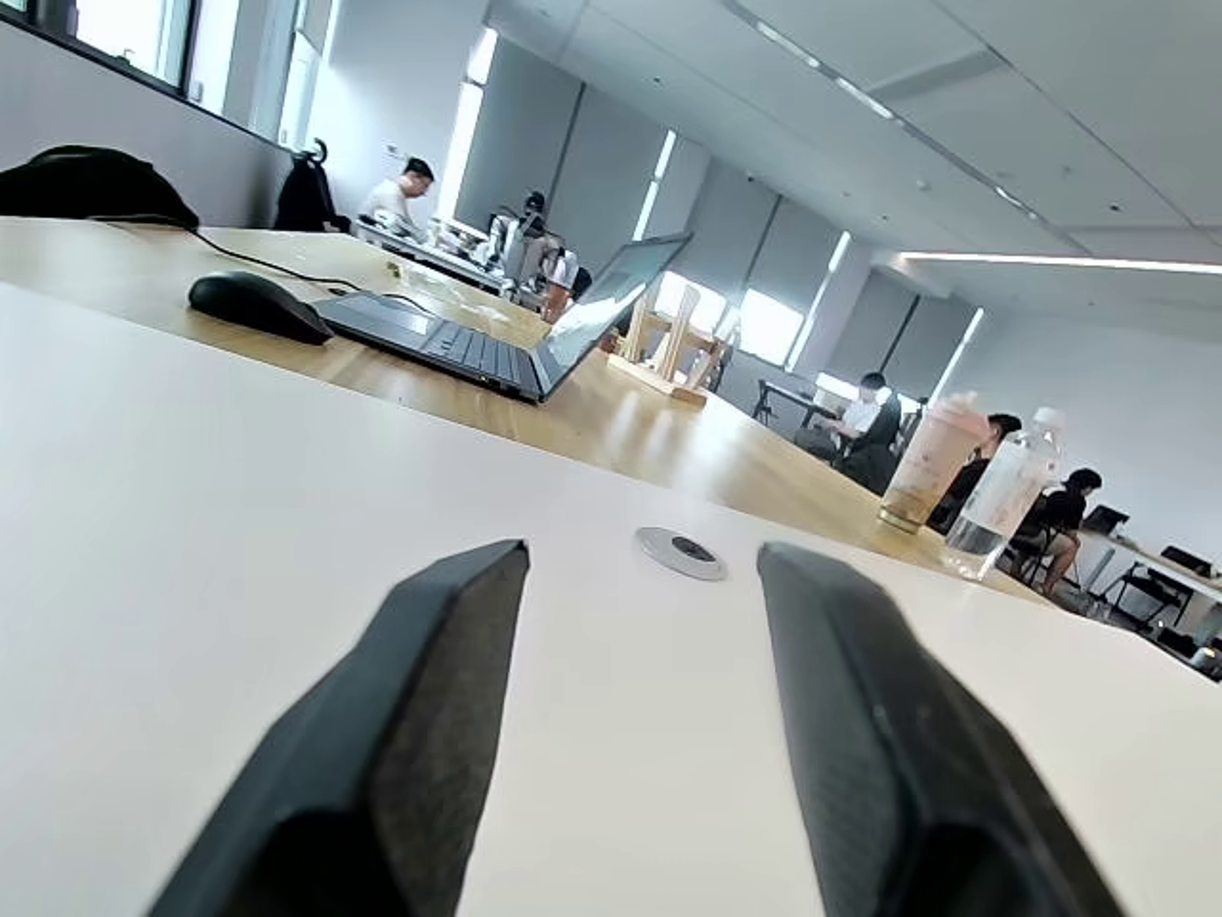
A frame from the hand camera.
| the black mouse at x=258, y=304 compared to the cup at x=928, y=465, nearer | The black mouse. |
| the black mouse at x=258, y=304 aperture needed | 3.8cm. |
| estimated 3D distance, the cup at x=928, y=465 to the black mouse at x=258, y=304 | 72.8cm. |
